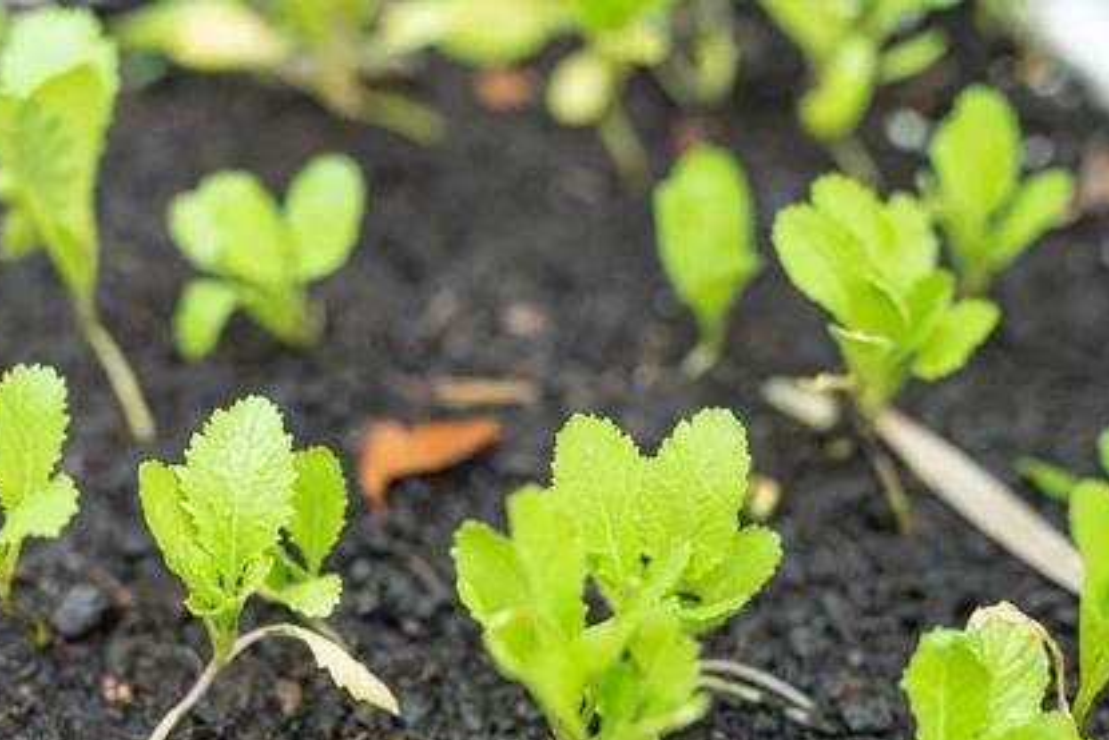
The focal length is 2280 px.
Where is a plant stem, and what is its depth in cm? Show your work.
Location: (116, 372)
Opposite edges: (81, 303), (150, 439)
Size in the image = sqrt((150 - 81)**2 + (439 - 303)**2) = 153 px
Real size ~ 2.4 cm
Depth = focal length * real size / size in the image = 2280 * 2.4 / 153 = 35.8 cm
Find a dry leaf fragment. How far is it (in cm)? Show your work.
Location: (418, 452)
Opposite edges: (359, 471), (498, 423)
Size in the image = sqrt((498 - 359)**2 + (471 - 423)**2) = 147 px
Real size ~ 2.3 cm
Depth = focal length * real size / size in the image = 2280 * 2.3 / 147 = 35.7 cm
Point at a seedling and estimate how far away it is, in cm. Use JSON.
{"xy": [252, 546], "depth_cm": 28.7}
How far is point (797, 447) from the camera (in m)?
0.360
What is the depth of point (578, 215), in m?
0.419
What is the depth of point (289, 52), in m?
0.447
